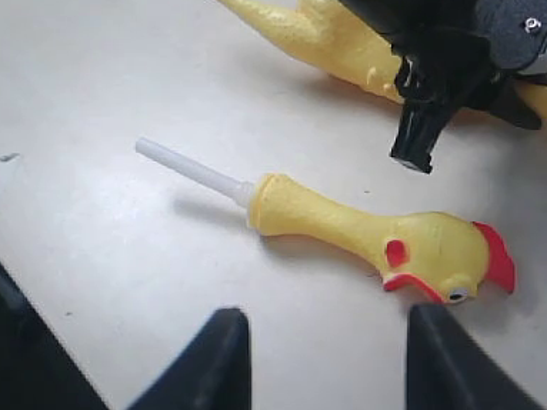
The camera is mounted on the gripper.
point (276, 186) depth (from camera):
44 cm
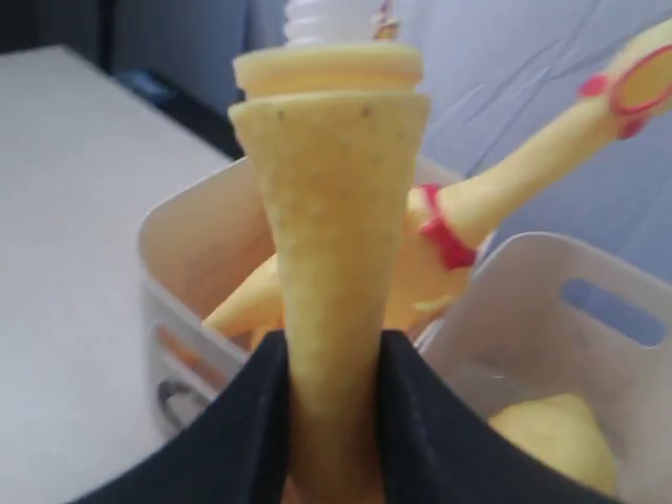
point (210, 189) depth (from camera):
36 cm
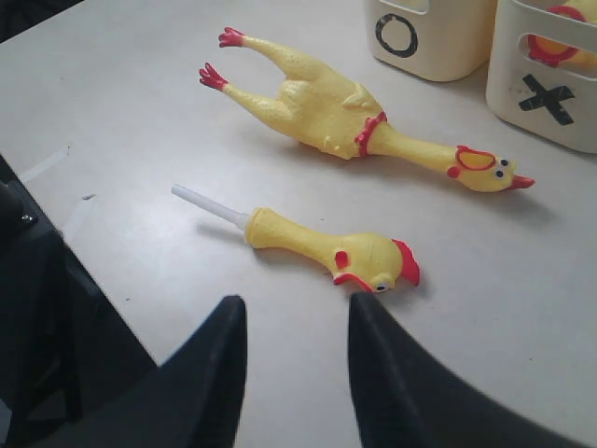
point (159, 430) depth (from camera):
6 cm
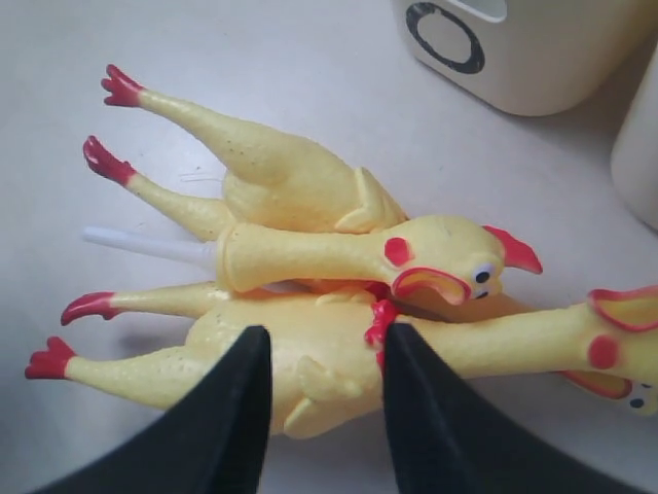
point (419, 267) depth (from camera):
24 cm
